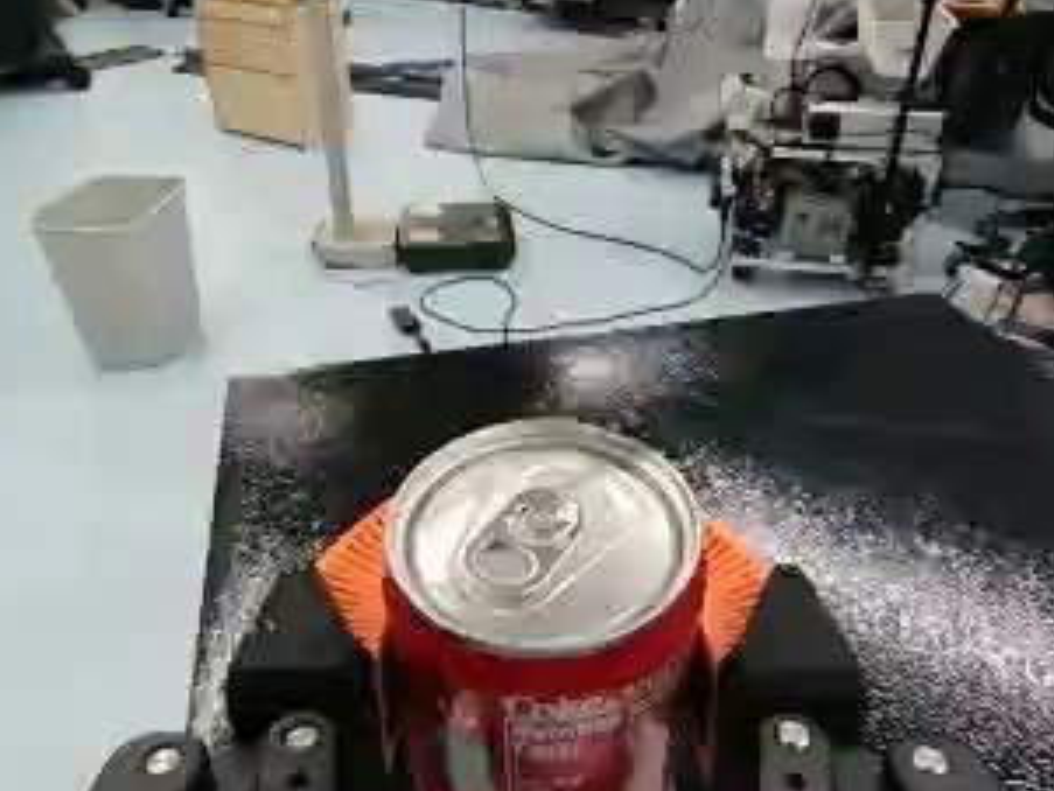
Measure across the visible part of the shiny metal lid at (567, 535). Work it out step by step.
Actual size ≈ 5.6 cm
Endpoints: (386, 535), (698, 535)
Size in the image = 698 - 386 = 312 px
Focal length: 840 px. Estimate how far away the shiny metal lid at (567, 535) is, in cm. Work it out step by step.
Depth = focal length × actual size / size in the image = 840 × 5.6 / 312 = 15.1 cm
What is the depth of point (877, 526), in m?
0.383
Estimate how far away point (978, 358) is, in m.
0.508
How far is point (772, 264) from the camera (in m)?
2.429
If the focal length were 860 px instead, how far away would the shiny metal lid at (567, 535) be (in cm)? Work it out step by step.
Depth = focal length × actual size / size in the image = 860 × 5.6 / 312 = 15.4 cm
